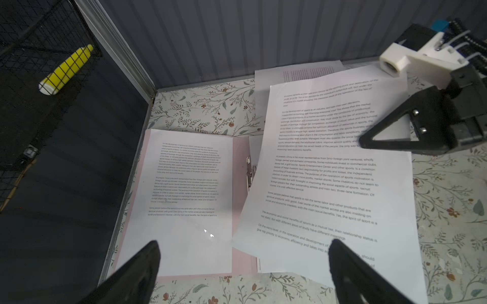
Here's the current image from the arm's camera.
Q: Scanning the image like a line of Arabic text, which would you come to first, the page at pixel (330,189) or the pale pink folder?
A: the page
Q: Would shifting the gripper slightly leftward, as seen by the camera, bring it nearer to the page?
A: no
